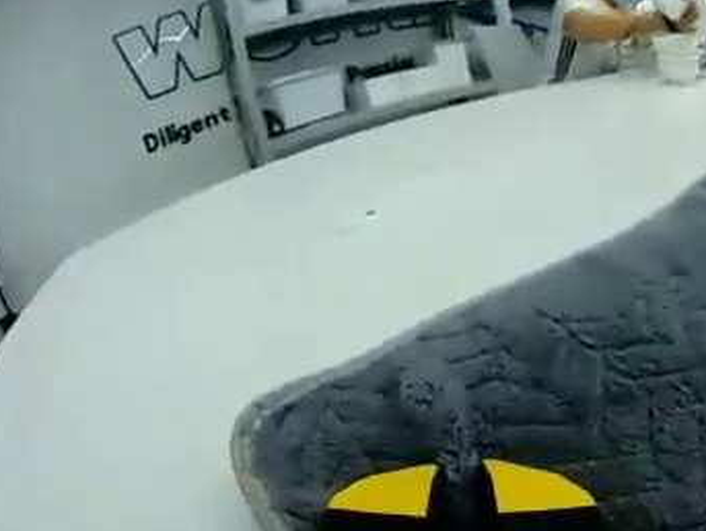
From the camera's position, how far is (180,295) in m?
0.341

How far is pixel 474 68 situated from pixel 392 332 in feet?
9.053

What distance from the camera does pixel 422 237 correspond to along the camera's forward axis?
0.970 ft

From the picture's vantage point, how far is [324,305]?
0.248 meters

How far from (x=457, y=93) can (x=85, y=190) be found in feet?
7.093

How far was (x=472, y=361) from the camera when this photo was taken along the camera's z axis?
0.153 metres

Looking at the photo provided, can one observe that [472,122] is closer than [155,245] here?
No

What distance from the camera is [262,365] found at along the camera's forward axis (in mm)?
210

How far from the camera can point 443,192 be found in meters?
0.380

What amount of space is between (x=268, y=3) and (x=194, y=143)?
0.885 meters

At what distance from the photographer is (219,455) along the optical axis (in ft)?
0.518

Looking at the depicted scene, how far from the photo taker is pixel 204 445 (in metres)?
0.167

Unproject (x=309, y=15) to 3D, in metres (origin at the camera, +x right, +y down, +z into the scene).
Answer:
(-0.272, -1.202, 1.885)

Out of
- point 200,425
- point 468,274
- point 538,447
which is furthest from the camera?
point 468,274

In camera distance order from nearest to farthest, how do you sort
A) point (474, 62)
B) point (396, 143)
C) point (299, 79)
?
point (396, 143) → point (299, 79) → point (474, 62)

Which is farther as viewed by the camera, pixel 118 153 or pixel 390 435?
pixel 118 153

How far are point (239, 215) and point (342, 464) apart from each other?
45.9cm

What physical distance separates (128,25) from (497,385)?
269.3 cm

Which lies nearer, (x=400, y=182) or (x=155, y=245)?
(x=400, y=182)

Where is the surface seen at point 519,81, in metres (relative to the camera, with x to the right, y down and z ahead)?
(0.623, -0.736, 1.522)

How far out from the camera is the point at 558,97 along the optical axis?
2.698 ft

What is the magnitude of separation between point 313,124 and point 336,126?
116 millimetres

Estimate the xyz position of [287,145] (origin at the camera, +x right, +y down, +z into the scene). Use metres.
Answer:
(-0.335, -0.574, 2.054)
